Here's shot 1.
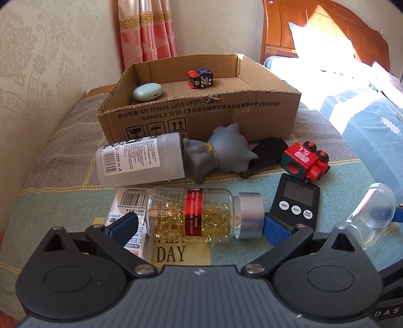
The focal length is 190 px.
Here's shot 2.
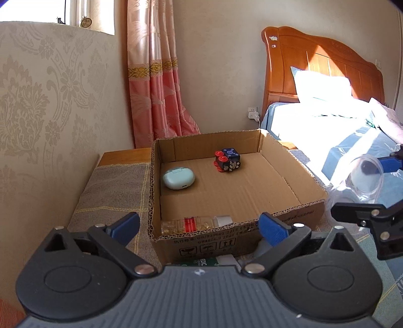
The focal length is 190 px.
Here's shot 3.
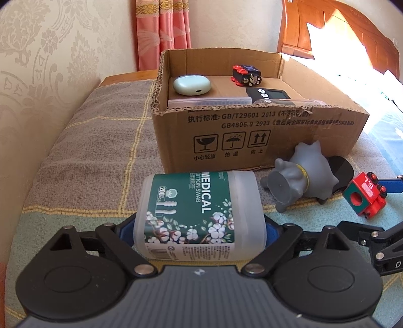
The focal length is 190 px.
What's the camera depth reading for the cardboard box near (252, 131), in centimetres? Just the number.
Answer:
15.3
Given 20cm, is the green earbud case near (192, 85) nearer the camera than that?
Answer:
no
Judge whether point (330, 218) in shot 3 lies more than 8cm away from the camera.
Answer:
yes
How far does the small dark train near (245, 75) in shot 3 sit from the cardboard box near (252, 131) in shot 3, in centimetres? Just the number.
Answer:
19.7
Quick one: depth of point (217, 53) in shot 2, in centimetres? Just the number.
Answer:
121.4
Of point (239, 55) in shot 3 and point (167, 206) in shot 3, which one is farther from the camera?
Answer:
point (239, 55) in shot 3
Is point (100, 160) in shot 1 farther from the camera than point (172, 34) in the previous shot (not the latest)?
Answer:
no
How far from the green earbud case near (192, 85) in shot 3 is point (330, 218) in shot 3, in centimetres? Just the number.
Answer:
25.1
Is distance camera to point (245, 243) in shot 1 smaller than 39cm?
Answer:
yes
